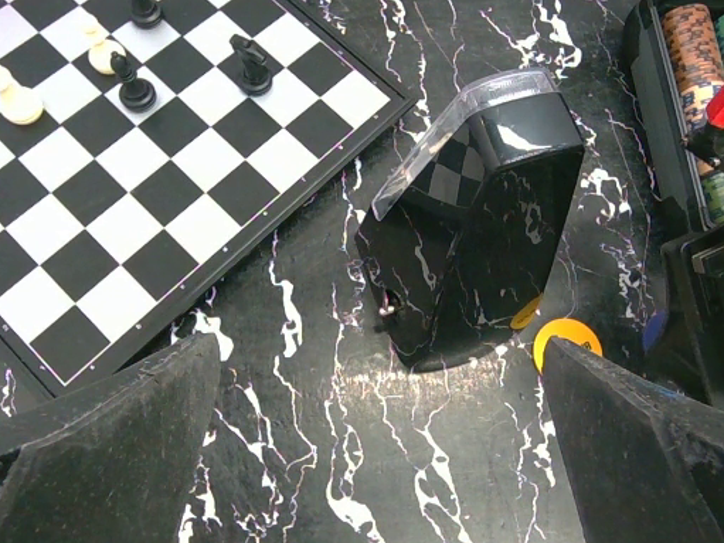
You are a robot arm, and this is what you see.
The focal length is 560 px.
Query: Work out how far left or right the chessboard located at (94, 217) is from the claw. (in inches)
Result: My estimate is 7.5 in left.
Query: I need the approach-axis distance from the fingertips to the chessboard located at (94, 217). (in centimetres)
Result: Close to 18.0 cm.
